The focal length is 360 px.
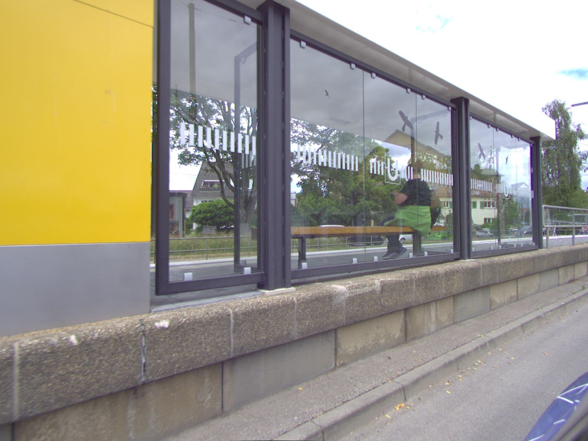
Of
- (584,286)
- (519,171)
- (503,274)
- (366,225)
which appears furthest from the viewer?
(584,286)

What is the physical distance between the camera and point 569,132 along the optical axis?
129 ft

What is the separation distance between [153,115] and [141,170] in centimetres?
36

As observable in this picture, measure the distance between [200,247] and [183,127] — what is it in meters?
14.9

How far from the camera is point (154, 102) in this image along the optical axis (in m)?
2.44

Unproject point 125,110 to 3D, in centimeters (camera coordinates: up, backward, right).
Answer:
(66, -221, -105)

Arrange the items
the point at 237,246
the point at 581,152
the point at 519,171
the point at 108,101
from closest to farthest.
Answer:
the point at 108,101 < the point at 519,171 < the point at 237,246 < the point at 581,152

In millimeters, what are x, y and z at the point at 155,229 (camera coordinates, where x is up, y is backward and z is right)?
(-53, -2312, -898)

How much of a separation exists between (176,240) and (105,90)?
1009 mm

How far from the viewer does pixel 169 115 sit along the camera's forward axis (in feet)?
8.04

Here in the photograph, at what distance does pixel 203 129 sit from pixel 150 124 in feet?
1.22

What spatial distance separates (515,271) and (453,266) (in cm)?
214

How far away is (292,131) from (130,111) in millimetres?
1405

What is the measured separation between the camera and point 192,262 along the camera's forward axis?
4.91 m

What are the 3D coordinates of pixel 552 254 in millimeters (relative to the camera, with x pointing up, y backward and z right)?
(-636, -7448, 5064)

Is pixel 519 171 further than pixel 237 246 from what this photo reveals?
No

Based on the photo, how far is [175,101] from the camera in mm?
2473

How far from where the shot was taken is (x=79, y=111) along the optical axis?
2.03 m

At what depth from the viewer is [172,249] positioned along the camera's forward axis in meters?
2.48

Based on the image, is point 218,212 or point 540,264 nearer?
point 540,264

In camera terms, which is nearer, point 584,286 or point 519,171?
point 519,171

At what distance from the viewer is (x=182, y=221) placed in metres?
64.3

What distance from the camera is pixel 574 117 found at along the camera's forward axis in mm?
40839
